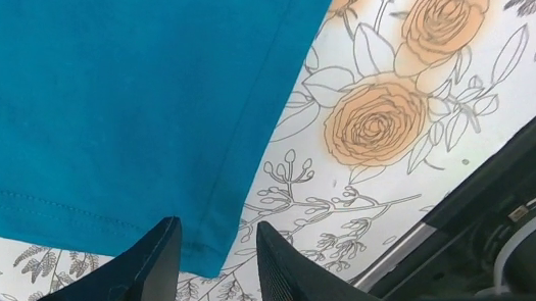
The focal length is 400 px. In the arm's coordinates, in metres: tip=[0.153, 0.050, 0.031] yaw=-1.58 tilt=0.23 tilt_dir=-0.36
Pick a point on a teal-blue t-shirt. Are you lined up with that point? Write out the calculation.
Teal-blue t-shirt: pixel (99, 77)
Where the gripper would land: (213, 194)
Offset right in the image ≈ -0.036 m
Offset up in the image ≈ 0.052 m
Image right, in the arm's axes = (cos(yaw), sin(yaw)) = (cos(-1.58), sin(-1.58)) = (-0.009, -1.000)
Image up, in the arm's axes = (-sin(yaw), cos(yaw)) = (1.000, -0.009)
Move = offset right · image right + offset up · image up = -0.036 · (-0.009, -1.000) + 0.052 · (1.000, -0.009) = (0.052, 0.036) m
Goal = tip + move = (0.153, 0.050) + (0.052, 0.036) = (0.205, 0.086) m
Distance to move = √(0.052² + 0.036²) = 0.063 m
Lined up (within 0.02 m)? 0.063 ≥ 0.02, so no
